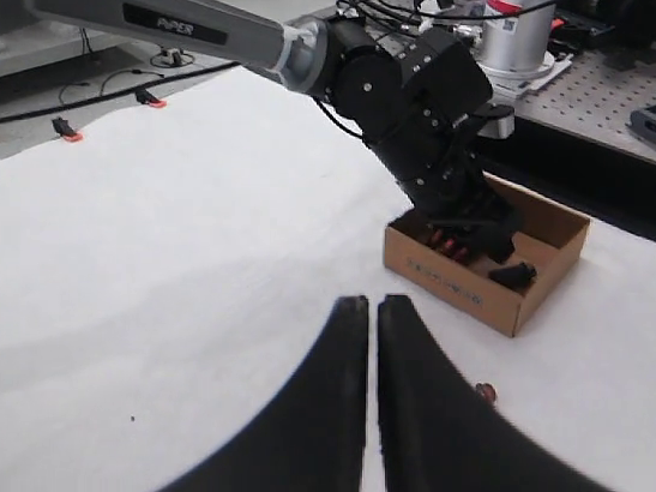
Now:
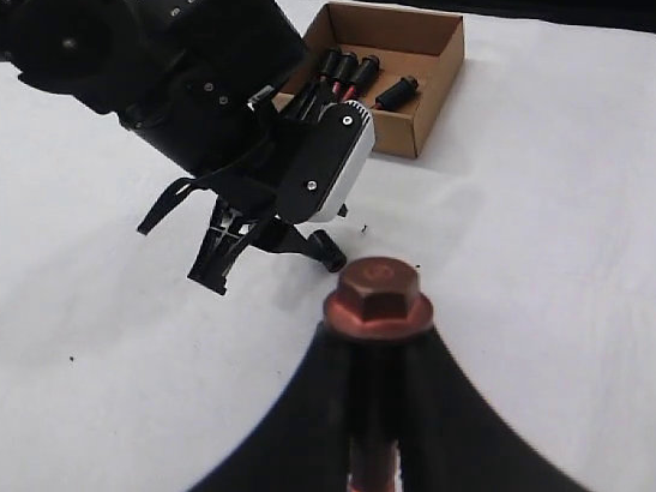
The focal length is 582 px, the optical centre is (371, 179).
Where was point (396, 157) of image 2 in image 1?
[494, 331]
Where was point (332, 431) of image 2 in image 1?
on the gripper
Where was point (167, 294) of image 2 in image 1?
[238, 385]
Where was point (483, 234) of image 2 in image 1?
[566, 442]
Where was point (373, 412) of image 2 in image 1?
on the gripper
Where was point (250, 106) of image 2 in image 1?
moved
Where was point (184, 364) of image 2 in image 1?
hidden
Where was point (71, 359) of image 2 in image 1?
[130, 417]
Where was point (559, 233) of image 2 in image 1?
[647, 470]
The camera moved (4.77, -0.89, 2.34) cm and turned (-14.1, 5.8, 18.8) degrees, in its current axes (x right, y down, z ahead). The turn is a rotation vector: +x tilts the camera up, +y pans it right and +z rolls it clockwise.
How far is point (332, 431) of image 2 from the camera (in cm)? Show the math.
Same point in image 1: it moves with the camera, so can't triangulate
Estimated depth ≈ 7.2 cm
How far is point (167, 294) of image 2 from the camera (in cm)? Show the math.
Same point in image 1: (238, 385)
Lens distortion: small
With the camera's turn undone = (238, 385) rotated by (14.1, -5.8, -18.8) degrees = (234, 278)
Disparity in x = 234 - 167 = 67 px
Pixels from centre = 234 - 371 = -137 px
Depth = (focal length × move right - pixels from centre × move ahead) / disparity = (582 × 4.77 - (-137) × 2.34) / 67 = (2776.14 - (-320.58)) / 67 = 3096.72 / 67 = 46.2 cm
